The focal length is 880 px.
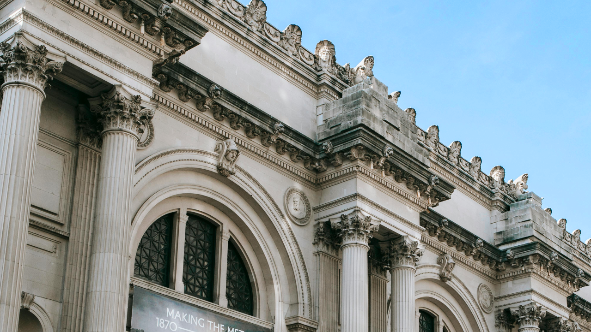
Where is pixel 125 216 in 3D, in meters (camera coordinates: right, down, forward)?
(-3.67, 1.09, 19.28)

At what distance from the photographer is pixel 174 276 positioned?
74.8ft

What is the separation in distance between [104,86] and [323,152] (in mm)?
8748

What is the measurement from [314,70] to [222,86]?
15.2ft

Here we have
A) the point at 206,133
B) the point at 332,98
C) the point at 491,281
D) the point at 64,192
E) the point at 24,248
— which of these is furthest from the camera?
the point at 491,281

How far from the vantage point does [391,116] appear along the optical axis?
2814 cm

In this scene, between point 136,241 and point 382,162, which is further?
point 382,162

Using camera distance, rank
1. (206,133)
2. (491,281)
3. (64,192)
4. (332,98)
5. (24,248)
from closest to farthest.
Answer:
(24,248) < (64,192) < (206,133) < (332,98) < (491,281)

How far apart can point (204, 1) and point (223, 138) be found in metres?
4.01

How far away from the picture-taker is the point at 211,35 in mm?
25849

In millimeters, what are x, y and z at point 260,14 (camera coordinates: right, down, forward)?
(-1082, -4721, 27597)

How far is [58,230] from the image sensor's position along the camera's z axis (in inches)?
777

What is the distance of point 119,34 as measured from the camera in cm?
2033

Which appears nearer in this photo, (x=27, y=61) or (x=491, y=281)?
(x=27, y=61)

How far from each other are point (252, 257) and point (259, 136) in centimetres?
353

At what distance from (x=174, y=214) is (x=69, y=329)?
17.4 feet

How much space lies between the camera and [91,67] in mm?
19557

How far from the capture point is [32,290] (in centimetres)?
1903

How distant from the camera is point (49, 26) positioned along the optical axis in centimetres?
1884

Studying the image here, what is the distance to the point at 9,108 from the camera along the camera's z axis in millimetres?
17959

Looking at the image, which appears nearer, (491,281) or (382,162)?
(382,162)

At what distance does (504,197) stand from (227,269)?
1614cm

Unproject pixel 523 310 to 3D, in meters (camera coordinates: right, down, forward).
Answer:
(8.75, 5.53, 33.21)
